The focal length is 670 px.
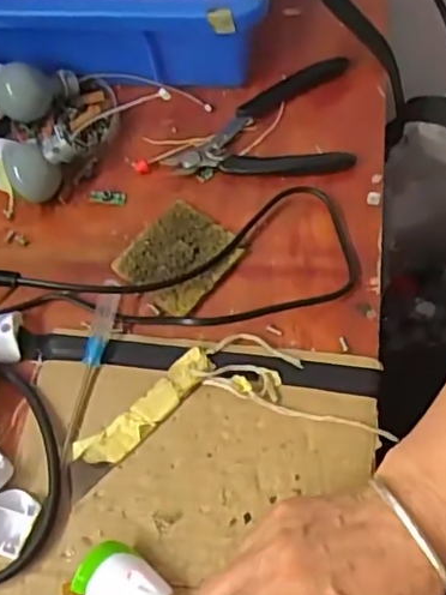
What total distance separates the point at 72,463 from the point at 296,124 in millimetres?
272

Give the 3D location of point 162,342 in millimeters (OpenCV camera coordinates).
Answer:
(-35, 27, 399)

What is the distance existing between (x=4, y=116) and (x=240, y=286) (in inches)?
8.14

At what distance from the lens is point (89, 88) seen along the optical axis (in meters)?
0.499

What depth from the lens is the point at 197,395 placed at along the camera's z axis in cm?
37.3

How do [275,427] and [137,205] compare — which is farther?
[137,205]

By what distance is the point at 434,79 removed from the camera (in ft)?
2.001

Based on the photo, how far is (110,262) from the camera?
1.432ft

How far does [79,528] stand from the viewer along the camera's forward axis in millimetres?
347

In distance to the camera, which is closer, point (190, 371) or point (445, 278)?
point (190, 371)

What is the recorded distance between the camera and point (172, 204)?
0.451 m

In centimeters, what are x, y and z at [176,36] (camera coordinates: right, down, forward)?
(-2.8, -16.3, 44.4)

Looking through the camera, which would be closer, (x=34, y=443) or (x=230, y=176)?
(x=34, y=443)

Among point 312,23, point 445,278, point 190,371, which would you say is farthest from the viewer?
point 445,278

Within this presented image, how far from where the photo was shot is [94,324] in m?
0.410

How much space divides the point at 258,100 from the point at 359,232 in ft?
0.405

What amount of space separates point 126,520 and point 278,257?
0.181 metres

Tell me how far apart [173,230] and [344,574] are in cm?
24.1

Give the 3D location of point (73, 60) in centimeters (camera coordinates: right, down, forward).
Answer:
(-10.0, -15.9, 48.2)

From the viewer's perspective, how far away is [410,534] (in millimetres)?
283

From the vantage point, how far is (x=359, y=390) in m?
0.368

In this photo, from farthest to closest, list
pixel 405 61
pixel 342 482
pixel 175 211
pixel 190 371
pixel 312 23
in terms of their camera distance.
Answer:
1. pixel 405 61
2. pixel 312 23
3. pixel 175 211
4. pixel 190 371
5. pixel 342 482
